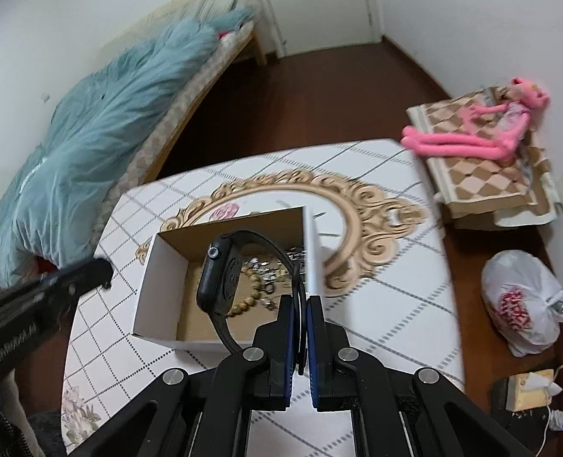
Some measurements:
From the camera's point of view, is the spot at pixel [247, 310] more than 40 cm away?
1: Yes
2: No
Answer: 2
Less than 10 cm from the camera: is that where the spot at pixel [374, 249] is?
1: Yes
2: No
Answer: 2
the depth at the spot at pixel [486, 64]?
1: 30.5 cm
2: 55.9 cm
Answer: 2
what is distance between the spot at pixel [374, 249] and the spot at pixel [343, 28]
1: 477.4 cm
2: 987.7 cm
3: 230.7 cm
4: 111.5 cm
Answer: 3
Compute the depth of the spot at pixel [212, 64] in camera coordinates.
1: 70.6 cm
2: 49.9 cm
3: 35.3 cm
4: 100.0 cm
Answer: 4
